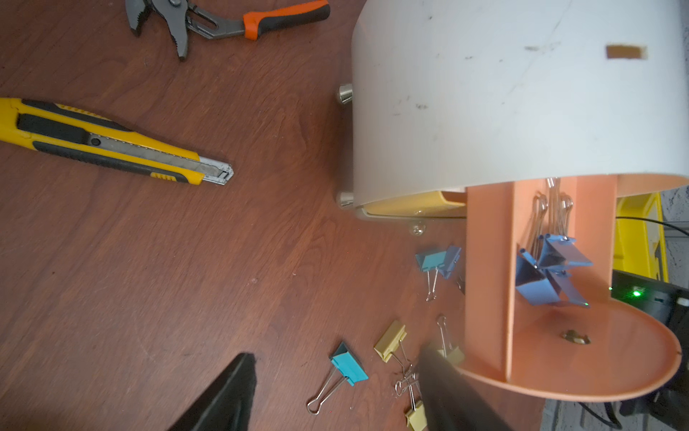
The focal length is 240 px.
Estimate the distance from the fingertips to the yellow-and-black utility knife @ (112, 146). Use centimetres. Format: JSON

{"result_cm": 23.3}

